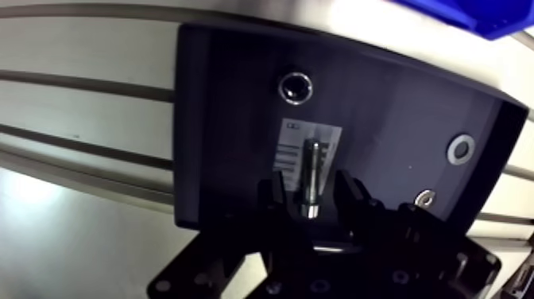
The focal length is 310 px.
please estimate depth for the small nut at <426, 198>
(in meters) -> 0.198 meters.
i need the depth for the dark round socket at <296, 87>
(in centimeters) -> 15.7 centimeters.
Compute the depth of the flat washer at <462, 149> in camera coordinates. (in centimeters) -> 17.5 centimeters.
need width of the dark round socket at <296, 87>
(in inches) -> 0.7 inches.
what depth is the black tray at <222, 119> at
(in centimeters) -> 17.7 centimeters.
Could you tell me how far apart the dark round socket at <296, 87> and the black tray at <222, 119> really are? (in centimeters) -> 4.8 centimeters.
